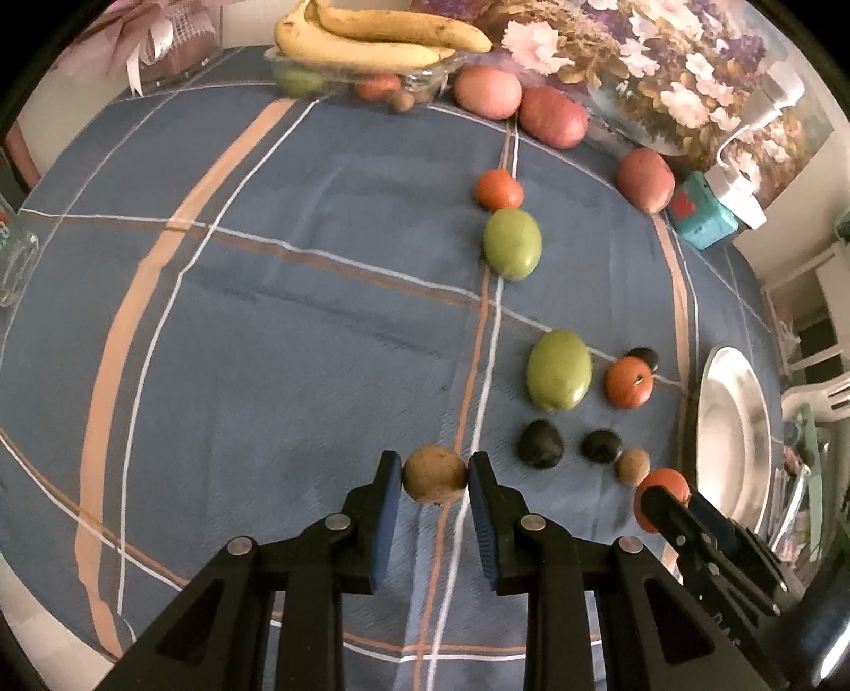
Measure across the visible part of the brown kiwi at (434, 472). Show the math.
True size ≈ 2.3 cm
Endpoints: (434, 444), (434, 504)
Size in the image = 504 - 444 = 60 px
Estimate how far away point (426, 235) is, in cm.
20.5
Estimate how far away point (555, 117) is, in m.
0.246
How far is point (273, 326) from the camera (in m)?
0.166
